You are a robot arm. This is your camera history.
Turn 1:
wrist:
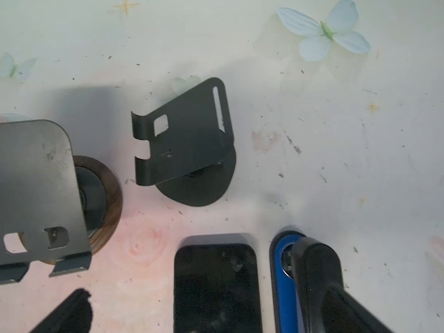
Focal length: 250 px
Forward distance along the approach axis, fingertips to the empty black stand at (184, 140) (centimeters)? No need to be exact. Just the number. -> 11
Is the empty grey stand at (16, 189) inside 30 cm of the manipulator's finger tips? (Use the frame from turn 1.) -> Yes
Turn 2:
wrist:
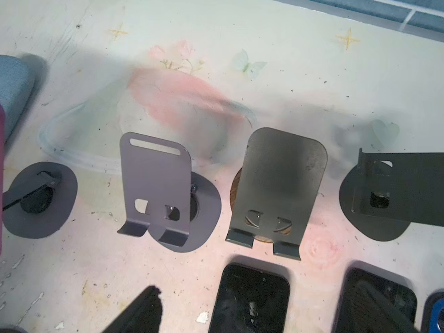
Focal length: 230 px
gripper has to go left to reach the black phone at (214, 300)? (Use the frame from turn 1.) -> No
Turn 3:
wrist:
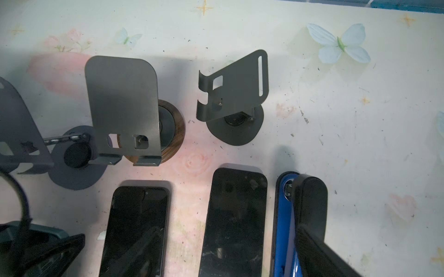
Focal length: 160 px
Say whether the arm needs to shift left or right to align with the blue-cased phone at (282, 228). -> right
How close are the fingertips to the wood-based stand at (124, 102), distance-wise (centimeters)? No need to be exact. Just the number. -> 15
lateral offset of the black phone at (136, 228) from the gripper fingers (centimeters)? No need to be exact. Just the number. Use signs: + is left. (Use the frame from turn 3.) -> +11
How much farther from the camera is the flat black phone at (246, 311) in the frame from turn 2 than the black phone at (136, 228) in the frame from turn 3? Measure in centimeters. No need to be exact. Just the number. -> 4
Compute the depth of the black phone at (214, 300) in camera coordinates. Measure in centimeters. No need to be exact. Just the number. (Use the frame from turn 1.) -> 21
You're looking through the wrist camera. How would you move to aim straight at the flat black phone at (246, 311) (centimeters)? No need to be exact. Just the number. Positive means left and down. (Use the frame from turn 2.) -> [+1, +14]
